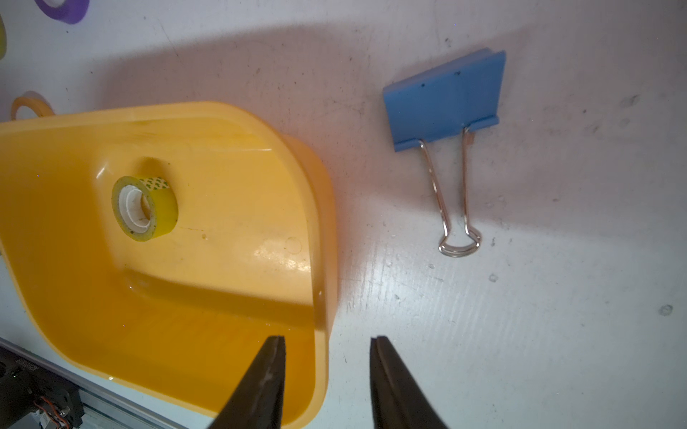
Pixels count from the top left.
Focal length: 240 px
What is the true 3D distance from the spot at (571, 249) to the spot at (145, 49)? (Unit: centimetres)
Answer: 29.4 cm
What's the depth to the spot at (542, 72)? (Unit: centimetres)
Answer: 11.4 cm
Can you tell how far the spot at (344, 31) is from the camera? (Unit: centimetres)
Answer: 13.3 cm
